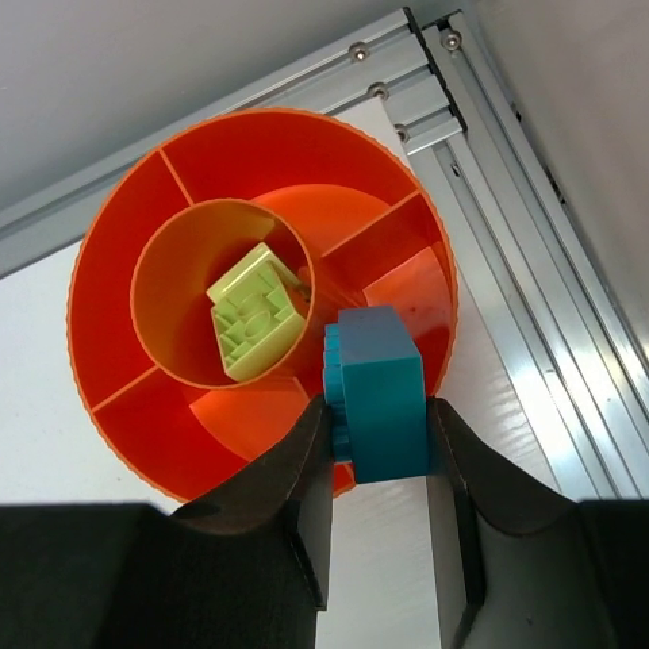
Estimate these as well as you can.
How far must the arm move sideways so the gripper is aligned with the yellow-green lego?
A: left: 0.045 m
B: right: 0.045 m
A
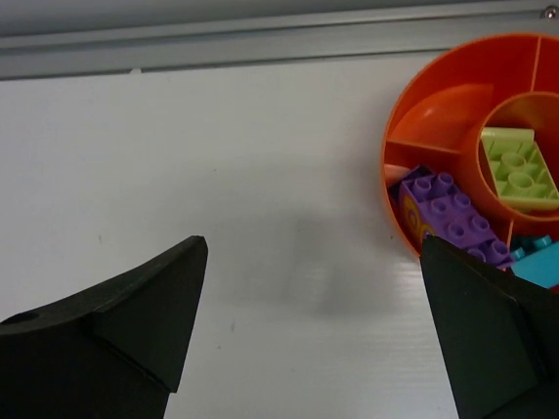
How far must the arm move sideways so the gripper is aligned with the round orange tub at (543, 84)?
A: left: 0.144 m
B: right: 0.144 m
B
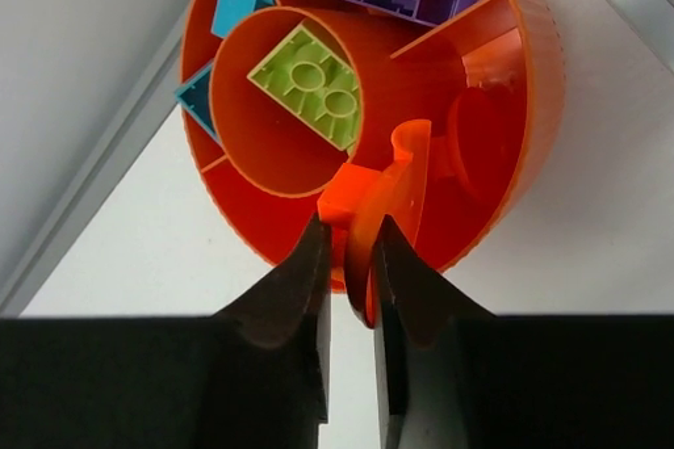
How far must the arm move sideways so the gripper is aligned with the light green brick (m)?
left: 0.018 m
